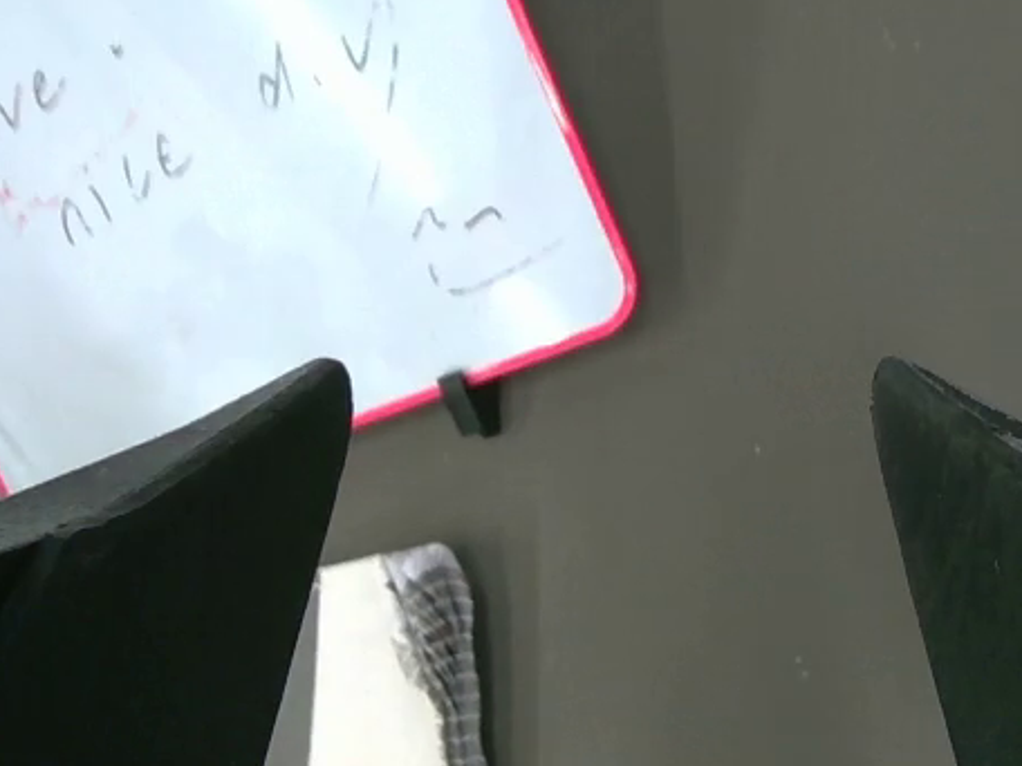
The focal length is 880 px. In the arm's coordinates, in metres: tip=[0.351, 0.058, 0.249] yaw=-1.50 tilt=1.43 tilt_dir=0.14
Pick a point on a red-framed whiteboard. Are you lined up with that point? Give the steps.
Red-framed whiteboard: pixel (245, 133)
Spot straight below the gripper: (881, 598)
Error right in the picture ≈ -0.249 m
Error up in the picture ≈ 0.214 m
Picture right, in the arm's axes = (cos(yaw), sin(yaw)) = (cos(-1.50), sin(-1.50)) = (0.071, -0.997)
Picture up, in the arm's axes = (-sin(yaw), cos(yaw)) = (0.997, 0.071)
Move = error right × picture right + error up × picture up = -0.249 × (0.071, -0.997) + 0.214 × (0.997, 0.071) = (0.196, 0.263) m
New position = tip + move = (0.351, 0.058) + (0.196, 0.263) = (0.547, 0.321) m
Distance to move = √(0.196² + 0.263²) = 0.328 m
Lined up (within 0.02 m)? 0.328 ≥ 0.02, so no
